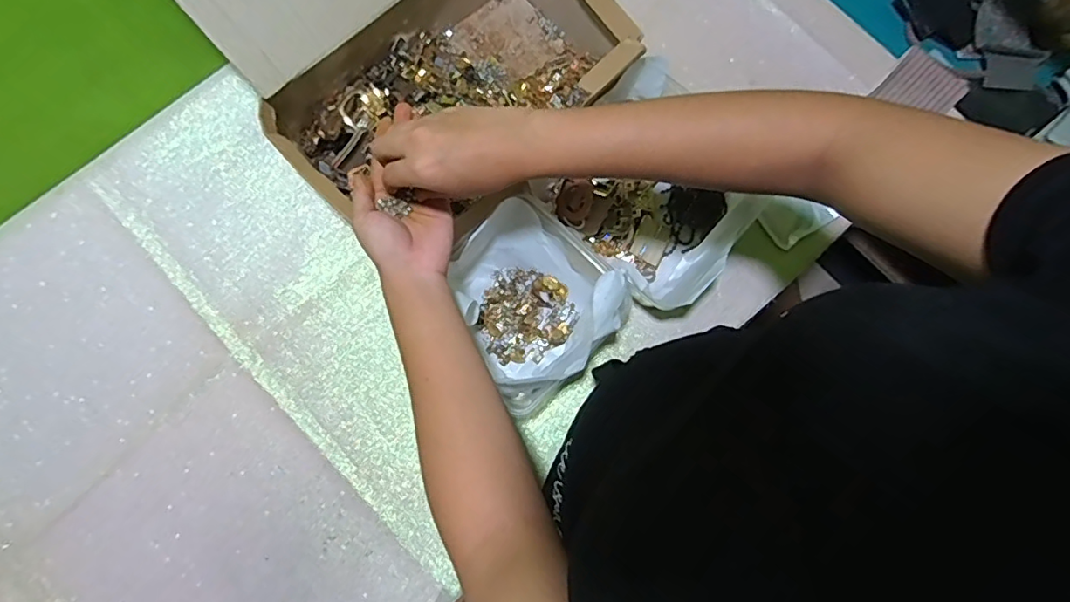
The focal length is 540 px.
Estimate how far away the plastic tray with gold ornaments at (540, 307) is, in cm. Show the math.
Endpoints: (623, 274), (503, 400)
True size ≈ 16.9 cm
Size in pixels = sqrt((623 - 503)^2 + (400 - 274)^2) = 174 px
Depth = focal length * true size / size in pixels = 540 * 16.9 / 174 = 52.4 cm
